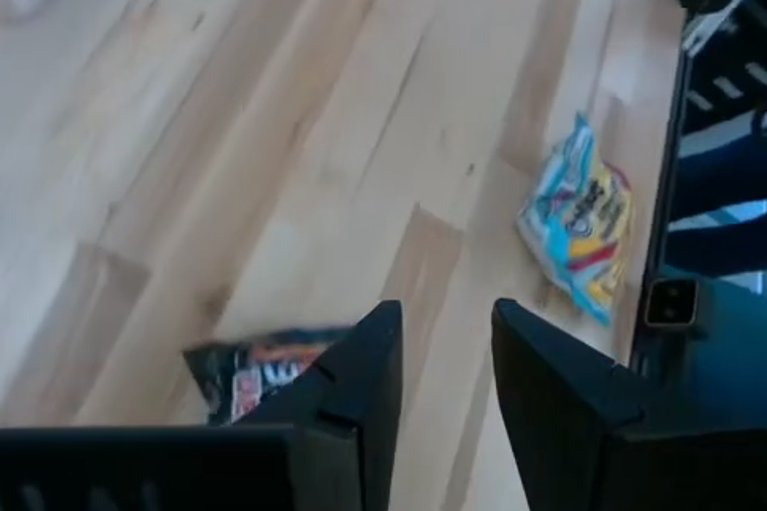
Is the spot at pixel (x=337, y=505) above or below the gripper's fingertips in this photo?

below

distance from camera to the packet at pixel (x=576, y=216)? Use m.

0.382 meters

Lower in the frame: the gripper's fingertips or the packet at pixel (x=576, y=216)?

the gripper's fingertips

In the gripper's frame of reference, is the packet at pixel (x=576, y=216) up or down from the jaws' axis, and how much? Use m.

down: 0.061 meters

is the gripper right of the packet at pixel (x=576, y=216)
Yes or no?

no

